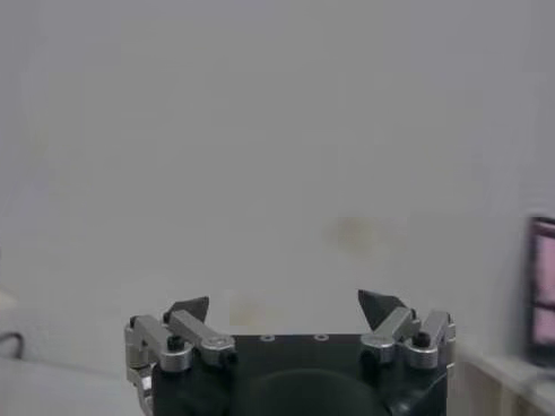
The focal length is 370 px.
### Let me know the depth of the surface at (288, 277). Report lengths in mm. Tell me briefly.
Roughly 655 mm.

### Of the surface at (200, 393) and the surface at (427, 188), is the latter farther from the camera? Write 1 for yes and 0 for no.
1

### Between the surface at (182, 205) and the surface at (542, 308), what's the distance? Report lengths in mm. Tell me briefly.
Looks like 661 mm.

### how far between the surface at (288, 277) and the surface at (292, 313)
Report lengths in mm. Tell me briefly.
About 64 mm apart.

